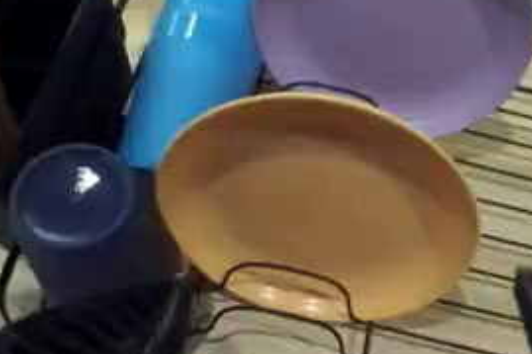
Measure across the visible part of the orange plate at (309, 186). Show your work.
True size ≈ 17.0 cm
Edge pixels: (165, 158), (477, 241)
Apparent size = √((477 - 165)² + (241 - 158)²) = 323 px
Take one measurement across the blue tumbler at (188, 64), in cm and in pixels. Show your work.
True size ≈ 6.9 cm
Edge pixels: (147, 51), (254, 86)
Apparent size = √((254 - 147)² + (86 - 51)²) = 113 px
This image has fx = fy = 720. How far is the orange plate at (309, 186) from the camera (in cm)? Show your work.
Distance = focal length × true size / apparent size = 720 × 17.0 / 323 = 37.9 cm
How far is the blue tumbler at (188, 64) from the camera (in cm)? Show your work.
Distance = focal length × true size / apparent size = 720 × 6.9 / 113 = 44.0 cm
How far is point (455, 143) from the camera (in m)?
0.543
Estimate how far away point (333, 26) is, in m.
0.473
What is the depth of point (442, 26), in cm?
46.2
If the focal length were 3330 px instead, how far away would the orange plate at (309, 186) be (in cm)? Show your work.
Distance = focal length × true size / apparent size = 3330 × 17.0 / 323 = 175.3 cm
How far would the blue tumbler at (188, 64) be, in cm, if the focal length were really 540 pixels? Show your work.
Distance = focal length × true size / apparent size = 540 × 6.9 / 113 = 33.0 cm
